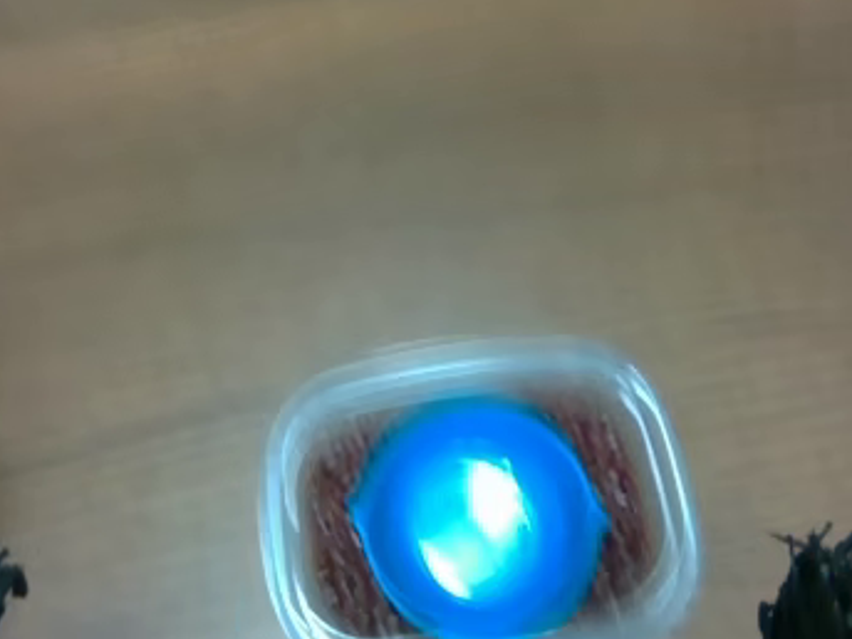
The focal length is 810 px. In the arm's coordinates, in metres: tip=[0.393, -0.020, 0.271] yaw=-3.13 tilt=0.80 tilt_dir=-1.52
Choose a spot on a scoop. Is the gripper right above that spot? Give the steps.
Scoop: at (474, 504)
Where the gripper would land: (416, 605)
Error right in the image ≈ 0.022 m
Error up in the image ≈ 0.036 m
Image right, in the arm's axes = (cos(yaw), sin(yaw)) = (cos(-3.13), sin(-3.13)) = (-1.000, -0.012)
Image up, in the arm's axes = (-sin(yaw), cos(yaw)) = (0.012, -1.000)
Move = error right × image right + error up × image up = 0.022 × (-1.000, -0.012) + 0.036 × (0.012, -1.000) = (-0.022, -0.036) m
Goal = tip + move = (0.393, -0.020) + (-0.022, -0.036) = (0.371, -0.056) m
Length of the move = √((-0.022)² + (-0.036)²) = 0.042 m
Lined up (within 0.02 m)? 0.042 ≥ 0.02, so no
